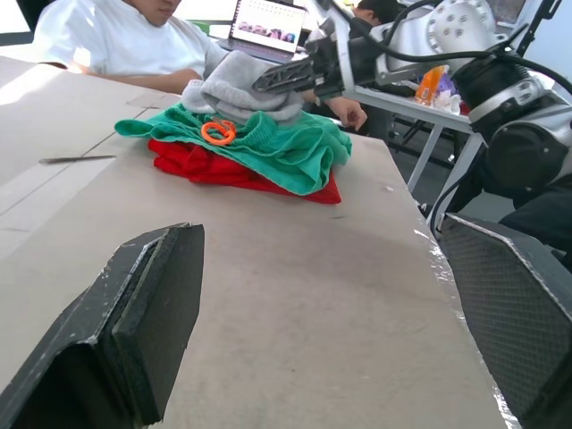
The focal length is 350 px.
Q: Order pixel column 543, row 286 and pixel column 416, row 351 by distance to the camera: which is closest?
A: Pixel column 543, row 286.
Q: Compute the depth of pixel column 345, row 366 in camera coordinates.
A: 221 millimetres.
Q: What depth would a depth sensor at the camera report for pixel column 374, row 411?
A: 199 millimetres.
